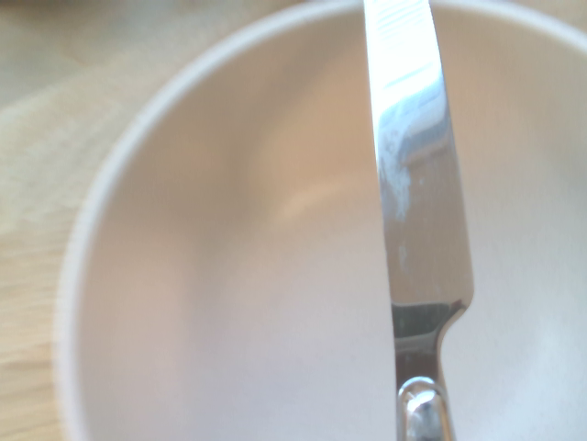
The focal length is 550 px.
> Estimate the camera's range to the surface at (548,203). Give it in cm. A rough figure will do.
Maybe 22 cm.
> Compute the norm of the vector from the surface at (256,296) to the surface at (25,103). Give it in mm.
About 129 mm.
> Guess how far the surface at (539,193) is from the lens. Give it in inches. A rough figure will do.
9 in.
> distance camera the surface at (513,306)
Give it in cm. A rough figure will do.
About 22 cm.
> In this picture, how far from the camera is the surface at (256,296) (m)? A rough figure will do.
Roughly 0.22 m from the viewpoint.
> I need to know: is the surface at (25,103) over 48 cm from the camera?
no
